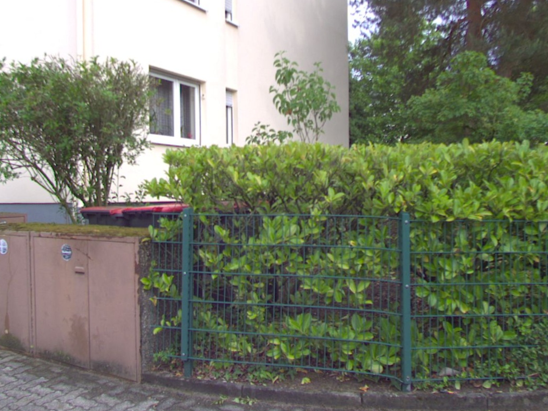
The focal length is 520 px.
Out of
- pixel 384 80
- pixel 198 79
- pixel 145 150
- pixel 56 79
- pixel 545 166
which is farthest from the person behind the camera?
pixel 384 80

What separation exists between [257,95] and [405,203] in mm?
9318

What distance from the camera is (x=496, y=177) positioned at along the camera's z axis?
155 inches

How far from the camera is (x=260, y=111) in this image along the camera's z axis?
12488 millimetres

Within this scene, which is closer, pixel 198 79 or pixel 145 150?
pixel 145 150

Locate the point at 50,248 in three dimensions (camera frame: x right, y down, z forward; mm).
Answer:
(-1813, 345, 4044)

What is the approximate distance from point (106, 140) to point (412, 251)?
308 cm

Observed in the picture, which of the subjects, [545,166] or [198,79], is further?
[198,79]

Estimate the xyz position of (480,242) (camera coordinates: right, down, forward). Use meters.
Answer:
(1.51, 0.26, 4.02)

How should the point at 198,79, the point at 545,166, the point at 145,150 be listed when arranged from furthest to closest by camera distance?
1. the point at 198,79
2. the point at 145,150
3. the point at 545,166

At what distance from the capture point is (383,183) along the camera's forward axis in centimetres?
358

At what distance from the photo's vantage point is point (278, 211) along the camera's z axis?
3.55m

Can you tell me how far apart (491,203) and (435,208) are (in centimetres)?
37

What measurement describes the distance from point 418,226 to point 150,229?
6.62 ft

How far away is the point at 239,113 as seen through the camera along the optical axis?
38.3 ft

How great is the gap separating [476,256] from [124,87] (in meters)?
3.18

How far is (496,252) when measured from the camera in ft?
11.5

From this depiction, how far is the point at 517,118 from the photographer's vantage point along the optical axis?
7.59 m

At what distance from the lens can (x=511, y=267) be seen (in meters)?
3.74

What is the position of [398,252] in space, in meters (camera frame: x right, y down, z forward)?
(0.79, 0.29, 3.47)

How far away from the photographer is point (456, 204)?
11.3 ft

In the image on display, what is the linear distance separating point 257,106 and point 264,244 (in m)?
9.13

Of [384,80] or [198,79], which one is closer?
[198,79]
